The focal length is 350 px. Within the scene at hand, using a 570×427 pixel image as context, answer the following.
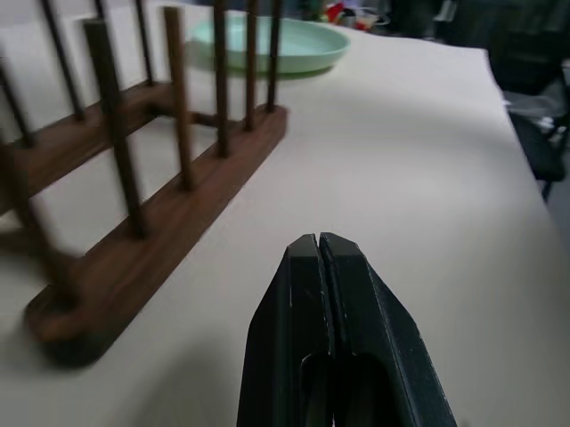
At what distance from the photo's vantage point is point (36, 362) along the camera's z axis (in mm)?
118

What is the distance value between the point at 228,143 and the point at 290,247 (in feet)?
0.405

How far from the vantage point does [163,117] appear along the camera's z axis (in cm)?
27.1

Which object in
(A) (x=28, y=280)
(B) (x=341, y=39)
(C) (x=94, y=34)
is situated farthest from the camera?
(B) (x=341, y=39)

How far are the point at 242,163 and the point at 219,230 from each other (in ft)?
0.156

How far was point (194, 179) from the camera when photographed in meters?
0.170

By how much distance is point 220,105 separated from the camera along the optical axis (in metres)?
0.182

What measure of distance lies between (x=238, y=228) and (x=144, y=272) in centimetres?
5.8

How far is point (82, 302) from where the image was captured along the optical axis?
0.379ft

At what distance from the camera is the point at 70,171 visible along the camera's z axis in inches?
8.16

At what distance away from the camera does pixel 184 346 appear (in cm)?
12.7

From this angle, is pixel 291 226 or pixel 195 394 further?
pixel 291 226

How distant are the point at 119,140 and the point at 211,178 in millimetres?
69

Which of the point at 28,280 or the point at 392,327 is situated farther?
the point at 28,280

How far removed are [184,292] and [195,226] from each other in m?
0.032

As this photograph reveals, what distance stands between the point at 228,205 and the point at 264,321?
0.131m

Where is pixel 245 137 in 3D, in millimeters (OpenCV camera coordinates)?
(-25, -48, 220)

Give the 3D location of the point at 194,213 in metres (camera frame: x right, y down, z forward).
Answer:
(-0.042, 0.000, 0.163)

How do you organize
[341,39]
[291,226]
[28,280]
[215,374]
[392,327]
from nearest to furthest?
[392,327]
[215,374]
[28,280]
[291,226]
[341,39]

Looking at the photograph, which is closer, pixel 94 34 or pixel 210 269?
pixel 94 34

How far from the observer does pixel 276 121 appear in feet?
0.816

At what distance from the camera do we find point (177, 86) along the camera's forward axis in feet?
0.459

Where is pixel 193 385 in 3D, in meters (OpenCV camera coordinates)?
(-0.030, 0.057, 0.116)
